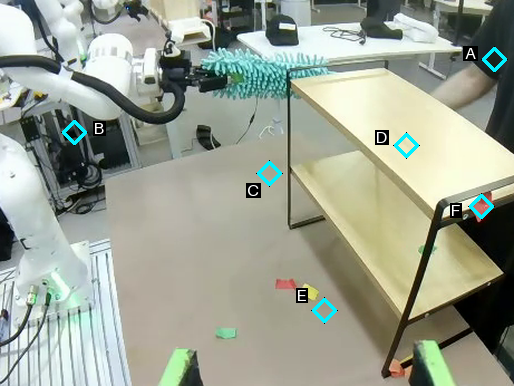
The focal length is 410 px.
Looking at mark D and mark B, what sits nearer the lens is mark D.
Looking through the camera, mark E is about 69.1 centimeters away.
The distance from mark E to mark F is 38.2 centimeters.
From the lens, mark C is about 103.8 centimeters away.
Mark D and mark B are 236.3 centimeters apart.
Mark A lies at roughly 71.7 centimeters from the camera.
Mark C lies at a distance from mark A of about 60.6 centimeters.
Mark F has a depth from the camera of 38.4 centimeters.
